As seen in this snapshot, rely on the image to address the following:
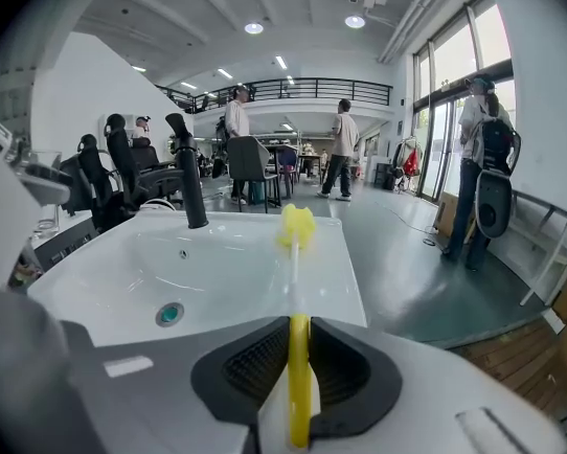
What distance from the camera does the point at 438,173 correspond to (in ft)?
7.589

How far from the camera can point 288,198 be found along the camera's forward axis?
8.030 ft

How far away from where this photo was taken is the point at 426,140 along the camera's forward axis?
8.679ft

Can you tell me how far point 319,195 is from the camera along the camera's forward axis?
272.8 centimetres

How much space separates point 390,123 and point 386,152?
959 millimetres

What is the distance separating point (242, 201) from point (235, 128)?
3.186 feet

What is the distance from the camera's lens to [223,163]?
2079 millimetres

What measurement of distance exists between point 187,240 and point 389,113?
6.288 m

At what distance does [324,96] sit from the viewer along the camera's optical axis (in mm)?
4366

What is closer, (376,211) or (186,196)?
(186,196)

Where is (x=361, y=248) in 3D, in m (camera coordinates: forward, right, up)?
(1.160, 0.623, -0.167)

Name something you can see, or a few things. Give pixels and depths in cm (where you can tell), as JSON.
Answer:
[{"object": "basin", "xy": [216, 263], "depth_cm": 28.9}, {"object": "brush", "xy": [296, 227]}]

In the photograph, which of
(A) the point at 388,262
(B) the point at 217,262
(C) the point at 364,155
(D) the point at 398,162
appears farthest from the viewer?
(C) the point at 364,155

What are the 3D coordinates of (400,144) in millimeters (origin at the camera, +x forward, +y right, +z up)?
(3164, 2879, 2167)

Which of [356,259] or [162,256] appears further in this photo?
[356,259]

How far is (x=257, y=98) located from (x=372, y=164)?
4.808 meters

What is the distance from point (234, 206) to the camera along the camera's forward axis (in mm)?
2094

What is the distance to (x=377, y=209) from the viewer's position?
2.089 m
